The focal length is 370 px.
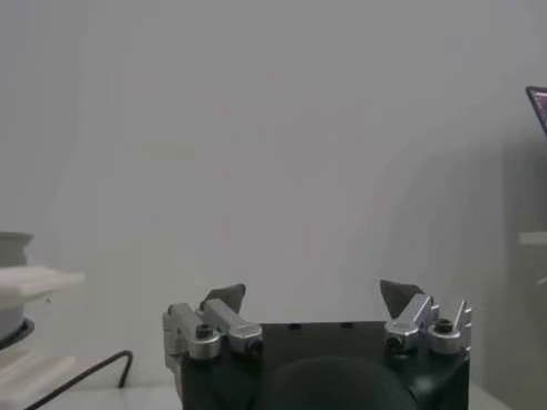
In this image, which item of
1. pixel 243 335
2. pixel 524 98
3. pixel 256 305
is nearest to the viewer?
pixel 243 335

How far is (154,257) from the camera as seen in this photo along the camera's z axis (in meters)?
0.568

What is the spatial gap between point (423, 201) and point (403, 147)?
9.6 cm

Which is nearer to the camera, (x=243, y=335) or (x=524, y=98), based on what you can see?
(x=243, y=335)

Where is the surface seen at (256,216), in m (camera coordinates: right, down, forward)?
(-0.025, 0.018, 0.580)

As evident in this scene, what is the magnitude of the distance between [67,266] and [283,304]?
1.065 ft

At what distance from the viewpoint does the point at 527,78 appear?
2.081 ft

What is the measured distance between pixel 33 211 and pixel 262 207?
1.102 ft

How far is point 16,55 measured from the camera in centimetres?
58.1

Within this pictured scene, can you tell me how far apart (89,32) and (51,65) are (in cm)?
7.5

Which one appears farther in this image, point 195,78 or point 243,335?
point 195,78

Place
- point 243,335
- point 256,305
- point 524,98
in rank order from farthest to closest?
point 524,98, point 256,305, point 243,335

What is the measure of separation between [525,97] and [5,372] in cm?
79.6

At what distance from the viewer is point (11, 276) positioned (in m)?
0.229

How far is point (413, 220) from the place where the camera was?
59.6 centimetres

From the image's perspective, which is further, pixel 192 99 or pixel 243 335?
pixel 192 99

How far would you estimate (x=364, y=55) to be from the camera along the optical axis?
24.00 inches

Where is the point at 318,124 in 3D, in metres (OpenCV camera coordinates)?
(0.073, -0.131, 0.597)

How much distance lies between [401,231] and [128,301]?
439 mm

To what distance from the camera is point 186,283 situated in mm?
566

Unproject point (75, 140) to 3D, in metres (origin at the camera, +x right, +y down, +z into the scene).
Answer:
(-0.297, -0.096, 0.577)

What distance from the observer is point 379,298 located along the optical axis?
0.581m

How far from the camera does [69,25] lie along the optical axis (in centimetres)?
58.5
